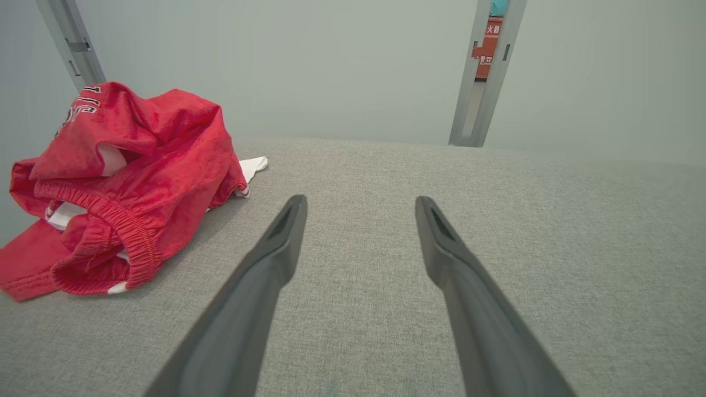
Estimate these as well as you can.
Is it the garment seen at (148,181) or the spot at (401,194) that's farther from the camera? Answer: the spot at (401,194)
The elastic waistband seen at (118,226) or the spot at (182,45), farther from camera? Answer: the spot at (182,45)
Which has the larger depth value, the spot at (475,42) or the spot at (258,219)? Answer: the spot at (475,42)
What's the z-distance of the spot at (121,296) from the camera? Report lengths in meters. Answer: 0.209 m
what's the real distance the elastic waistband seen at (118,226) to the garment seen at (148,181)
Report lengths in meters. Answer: 0.046 m
